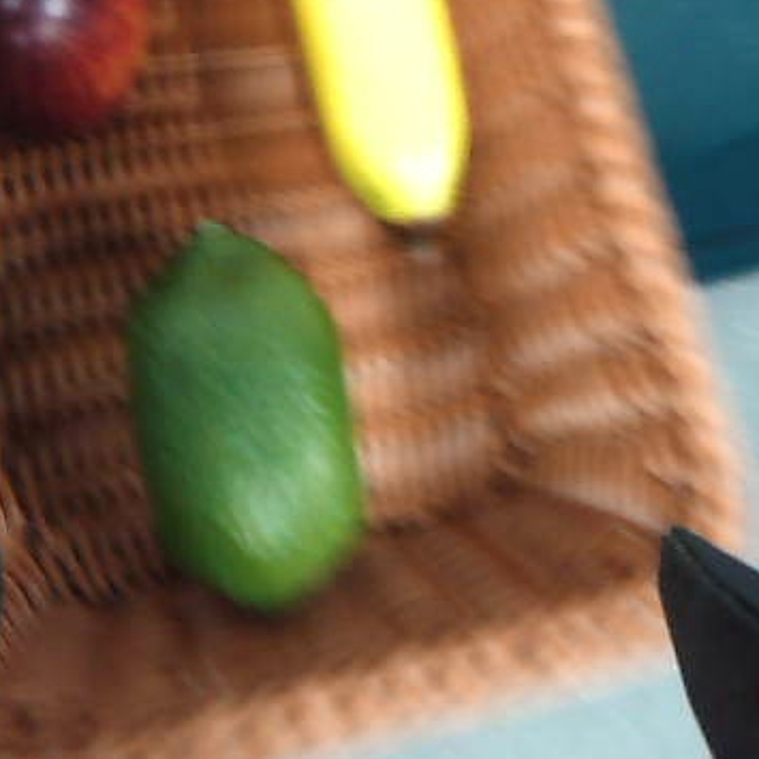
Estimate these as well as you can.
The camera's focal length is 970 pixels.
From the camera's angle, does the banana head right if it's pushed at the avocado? No.
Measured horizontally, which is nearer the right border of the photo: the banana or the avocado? The banana.
